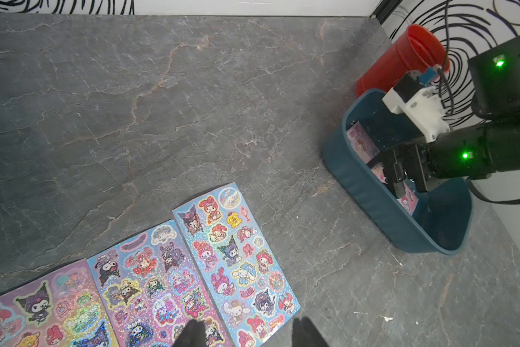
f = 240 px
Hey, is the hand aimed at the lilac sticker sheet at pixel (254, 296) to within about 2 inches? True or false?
false
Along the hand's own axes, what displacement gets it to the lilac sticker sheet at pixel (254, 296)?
right by 0.3 inches, down by 5.4 inches, forward by 5.3 inches
